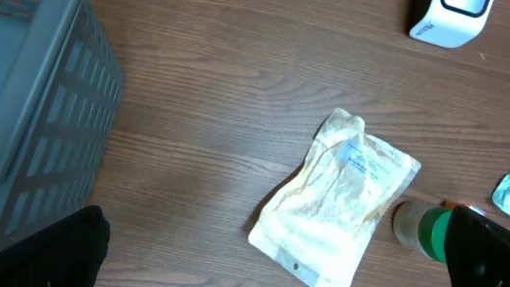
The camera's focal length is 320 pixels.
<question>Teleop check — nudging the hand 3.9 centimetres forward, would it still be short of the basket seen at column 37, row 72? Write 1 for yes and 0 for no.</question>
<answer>1</answer>
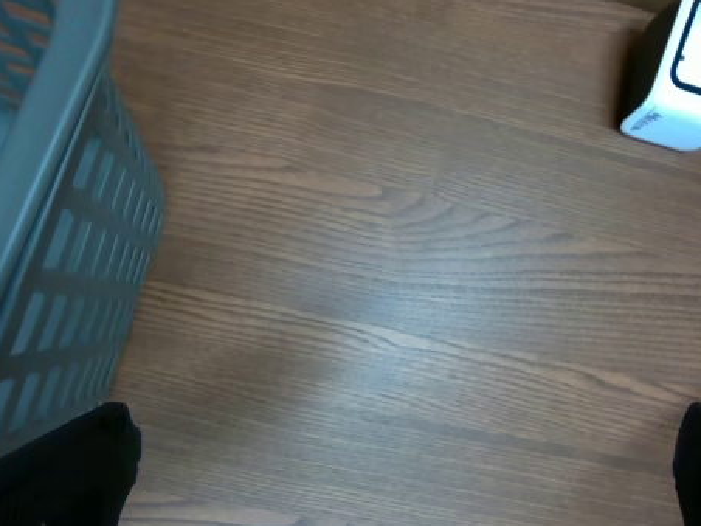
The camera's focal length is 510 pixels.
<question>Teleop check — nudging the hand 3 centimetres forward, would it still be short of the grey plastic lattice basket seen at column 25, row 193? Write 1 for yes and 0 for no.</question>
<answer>1</answer>
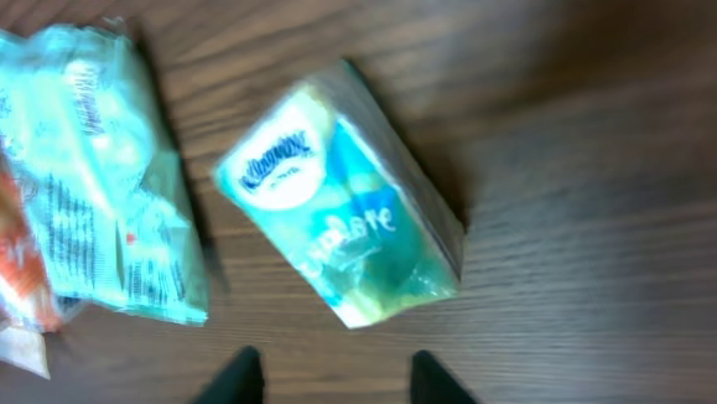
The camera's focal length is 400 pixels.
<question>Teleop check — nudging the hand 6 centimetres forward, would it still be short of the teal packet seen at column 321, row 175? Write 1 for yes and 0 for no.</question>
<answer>0</answer>
